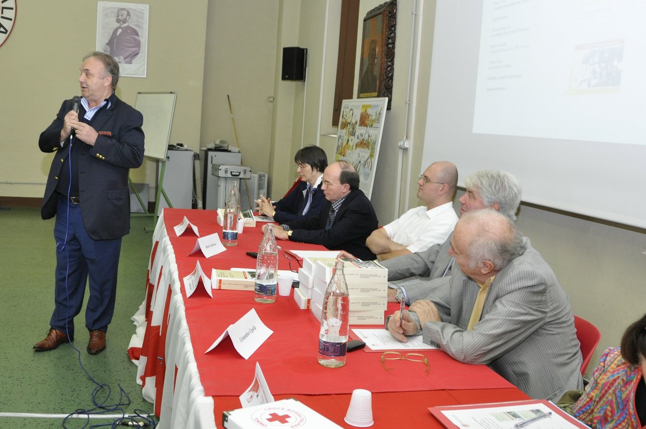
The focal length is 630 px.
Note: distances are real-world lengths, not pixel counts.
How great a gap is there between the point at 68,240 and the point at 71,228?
66mm

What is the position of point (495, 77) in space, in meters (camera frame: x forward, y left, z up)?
(3.54, -0.94, 0.75)

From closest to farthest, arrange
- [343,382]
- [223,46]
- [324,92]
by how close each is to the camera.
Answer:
[343,382]
[324,92]
[223,46]

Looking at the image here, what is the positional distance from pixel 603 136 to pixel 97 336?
270cm

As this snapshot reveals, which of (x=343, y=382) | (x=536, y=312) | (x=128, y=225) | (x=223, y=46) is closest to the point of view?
(x=343, y=382)

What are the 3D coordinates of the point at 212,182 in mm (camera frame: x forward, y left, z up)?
(8169, 1441, 418)

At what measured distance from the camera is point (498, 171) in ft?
9.47

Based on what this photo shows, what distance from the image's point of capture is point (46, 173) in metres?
8.24

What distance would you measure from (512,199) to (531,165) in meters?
0.47

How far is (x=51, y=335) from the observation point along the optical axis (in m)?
3.45

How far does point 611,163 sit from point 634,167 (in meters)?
0.13

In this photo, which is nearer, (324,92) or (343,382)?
(343,382)

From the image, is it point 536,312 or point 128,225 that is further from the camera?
point 128,225

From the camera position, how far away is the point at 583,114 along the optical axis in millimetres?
2809

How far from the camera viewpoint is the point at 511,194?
282cm

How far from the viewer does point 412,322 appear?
1.99 meters

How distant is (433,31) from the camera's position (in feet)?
14.5

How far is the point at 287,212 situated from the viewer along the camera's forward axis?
5.08m

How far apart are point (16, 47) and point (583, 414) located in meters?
8.26

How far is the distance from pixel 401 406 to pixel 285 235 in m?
2.30

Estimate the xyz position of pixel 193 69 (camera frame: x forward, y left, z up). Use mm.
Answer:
(8540, 1755, 1965)

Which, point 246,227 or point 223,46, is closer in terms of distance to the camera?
point 246,227

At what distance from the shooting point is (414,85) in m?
4.72
